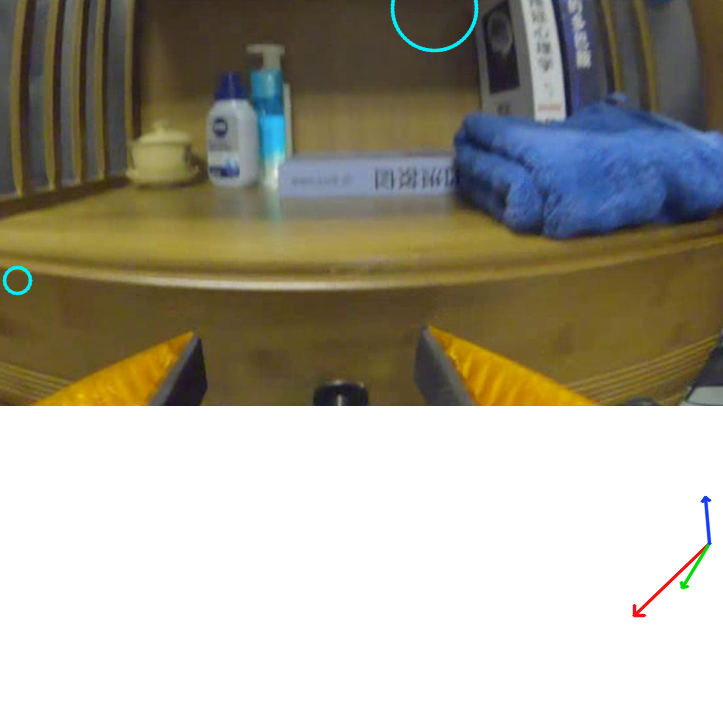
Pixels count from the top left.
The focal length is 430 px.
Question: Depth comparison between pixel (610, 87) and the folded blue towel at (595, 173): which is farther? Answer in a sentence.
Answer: Of pixel (610, 87) and the folded blue towel at (595, 173), the more remote from the camera is pixel (610, 87).

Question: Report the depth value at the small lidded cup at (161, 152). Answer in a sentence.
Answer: Along the camera's viewing axis, the small lidded cup at (161, 152) is 16.6 inches out.

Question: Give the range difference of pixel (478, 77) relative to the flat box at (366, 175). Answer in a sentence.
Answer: Seen from the camera, pixel (478, 77) lies further off than the flat box at (366, 175) by about 5.8 inches.

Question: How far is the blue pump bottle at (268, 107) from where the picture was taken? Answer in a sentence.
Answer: The z-distance from the camera to the blue pump bottle at (268, 107) is 17.4 inches.

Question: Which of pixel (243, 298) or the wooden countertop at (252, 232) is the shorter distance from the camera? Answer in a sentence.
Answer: Of pixel (243, 298) and the wooden countertop at (252, 232), the one in front from the camera's view is pixel (243, 298).

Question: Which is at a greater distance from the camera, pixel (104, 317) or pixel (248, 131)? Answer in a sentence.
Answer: Between pixel (104, 317) and pixel (248, 131), the greater distance from the camera belongs to pixel (248, 131).

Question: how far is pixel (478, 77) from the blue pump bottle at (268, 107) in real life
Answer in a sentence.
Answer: The direct distance between the blue pump bottle at (268, 107) and pixel (478, 77) works out to 10.6 inches.

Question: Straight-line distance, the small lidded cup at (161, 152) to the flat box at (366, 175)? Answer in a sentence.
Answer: Going straight from the small lidded cup at (161, 152) to the flat box at (366, 175) covers 8.8 inches.

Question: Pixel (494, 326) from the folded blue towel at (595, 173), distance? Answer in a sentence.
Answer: In the real scene, pixel (494, 326) and the folded blue towel at (595, 173) are separated by 3.8 inches, point to point.

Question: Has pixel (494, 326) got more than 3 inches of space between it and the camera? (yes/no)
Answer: yes

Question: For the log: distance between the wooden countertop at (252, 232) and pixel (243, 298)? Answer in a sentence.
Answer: The Euclidean distance from the wooden countertop at (252, 232) to pixel (243, 298) measures 2.9 inches.

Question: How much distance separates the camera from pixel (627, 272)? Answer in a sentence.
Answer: Relative to the camera, pixel (627, 272) sits at a depth of 7.3 inches.

